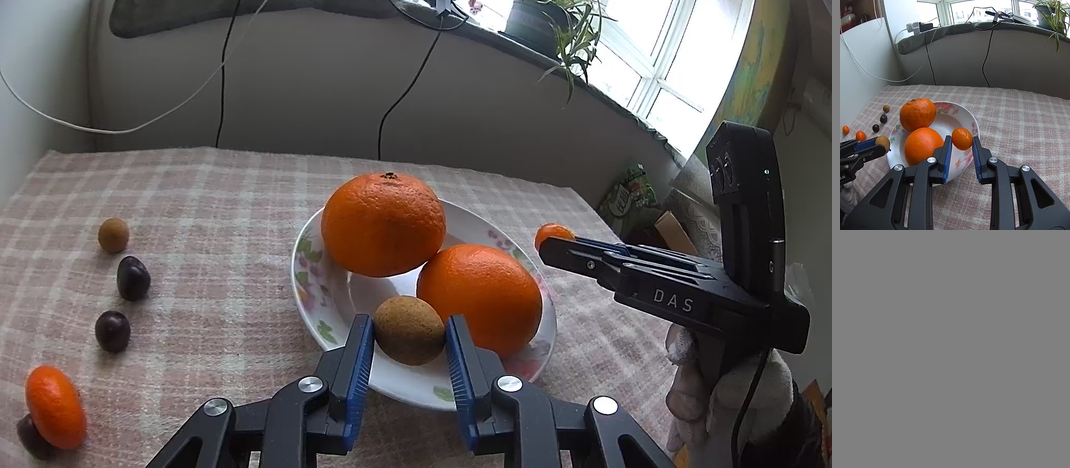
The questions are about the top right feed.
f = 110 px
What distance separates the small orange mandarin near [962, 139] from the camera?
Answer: Approx. 0.111 metres.
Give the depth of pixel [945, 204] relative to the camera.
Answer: Approx. 0.121 metres.
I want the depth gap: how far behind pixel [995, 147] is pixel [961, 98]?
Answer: Approx. 0.113 metres.
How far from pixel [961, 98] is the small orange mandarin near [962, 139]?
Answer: Approx. 0.192 metres.
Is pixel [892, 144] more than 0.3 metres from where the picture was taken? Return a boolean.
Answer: False
